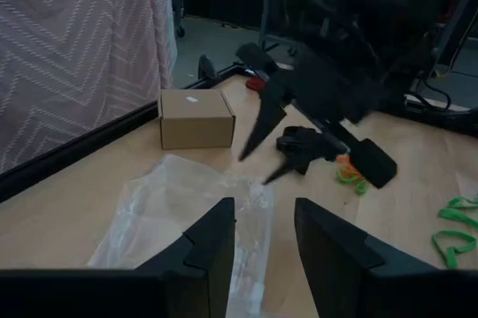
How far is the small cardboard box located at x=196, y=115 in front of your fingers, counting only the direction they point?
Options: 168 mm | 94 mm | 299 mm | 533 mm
299 mm
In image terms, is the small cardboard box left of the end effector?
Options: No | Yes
Yes
